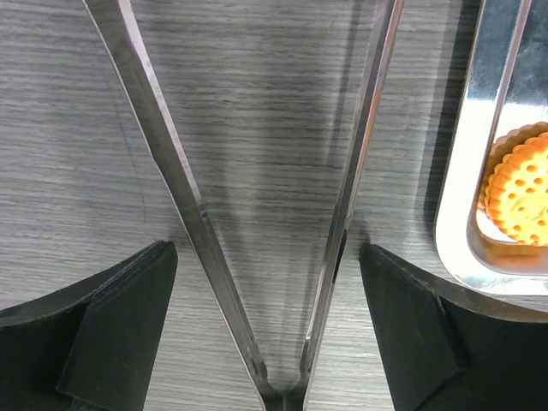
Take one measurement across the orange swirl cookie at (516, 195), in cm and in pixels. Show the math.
Actual size ≈ 3.7 cm
Edge pixels: (516, 146), (516, 240)
Size in pixels = 240 − 146 = 94 px
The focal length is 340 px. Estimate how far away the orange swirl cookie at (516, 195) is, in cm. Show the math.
Depth = focal length × actual size / size in pixels = 340 × 3.7 / 94 = 13.4 cm
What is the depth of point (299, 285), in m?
0.16
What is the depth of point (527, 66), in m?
0.12
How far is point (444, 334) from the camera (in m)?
0.08
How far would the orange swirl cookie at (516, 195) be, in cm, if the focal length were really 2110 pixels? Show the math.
Depth = focal length × actual size / size in pixels = 2110 × 3.7 / 94 = 83.1 cm
